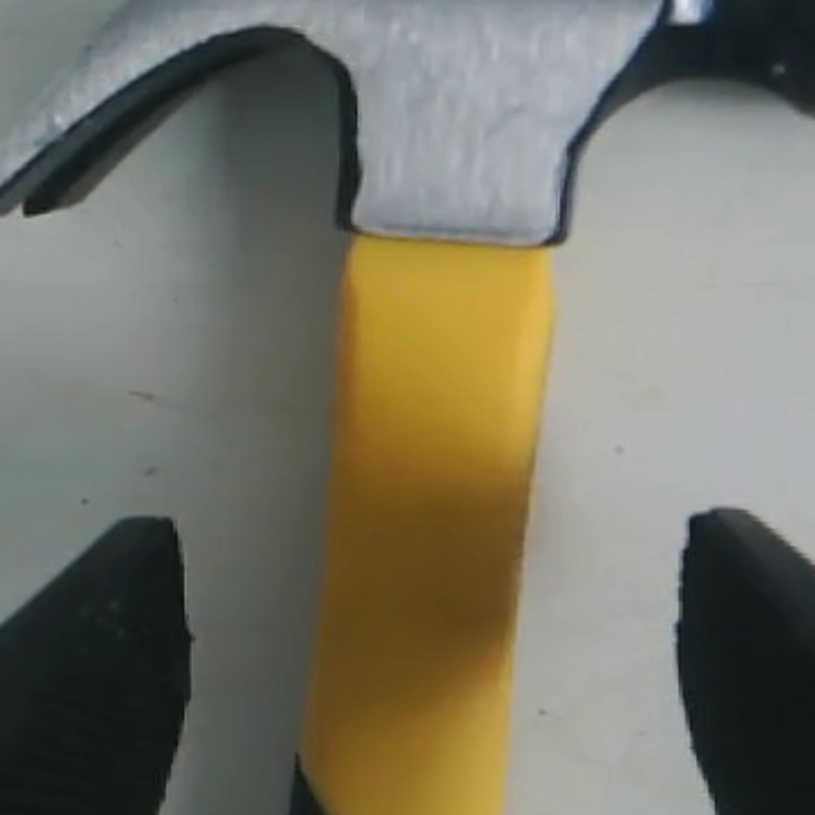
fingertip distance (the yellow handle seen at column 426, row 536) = 0.007 metres
